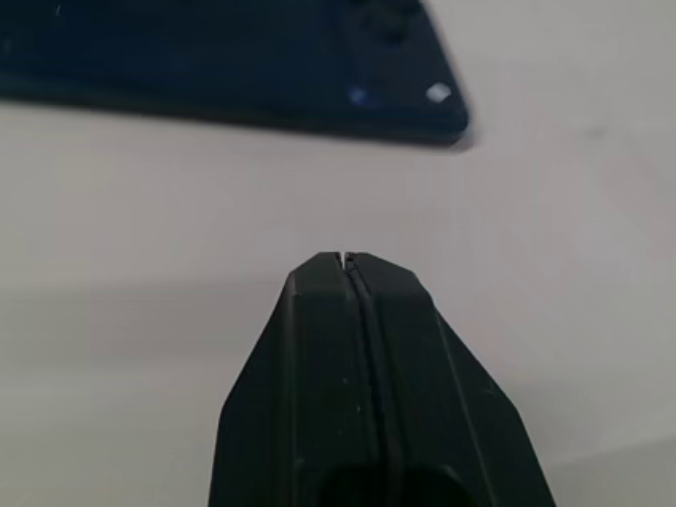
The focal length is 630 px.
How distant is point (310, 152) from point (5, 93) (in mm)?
87

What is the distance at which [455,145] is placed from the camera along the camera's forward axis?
0.21 meters

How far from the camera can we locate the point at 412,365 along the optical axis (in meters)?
0.07

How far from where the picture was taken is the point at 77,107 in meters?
0.16

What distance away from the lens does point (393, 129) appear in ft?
0.64

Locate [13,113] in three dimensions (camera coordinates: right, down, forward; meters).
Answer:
(-0.087, -0.038, 0.161)

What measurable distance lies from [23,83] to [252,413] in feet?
0.42

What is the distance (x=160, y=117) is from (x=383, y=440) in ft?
0.44

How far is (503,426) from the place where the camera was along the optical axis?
66 millimetres

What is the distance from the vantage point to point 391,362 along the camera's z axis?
0.07 metres

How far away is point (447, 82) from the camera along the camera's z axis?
21.2 cm

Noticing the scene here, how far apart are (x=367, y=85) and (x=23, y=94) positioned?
0.329 ft

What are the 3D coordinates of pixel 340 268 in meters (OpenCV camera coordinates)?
(0.000, 0.002, 0.087)

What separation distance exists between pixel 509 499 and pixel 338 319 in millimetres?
25

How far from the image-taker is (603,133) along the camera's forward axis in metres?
0.25

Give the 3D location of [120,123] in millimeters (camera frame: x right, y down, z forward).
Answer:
(-61, -37, 171)

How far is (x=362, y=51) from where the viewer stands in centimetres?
20.6
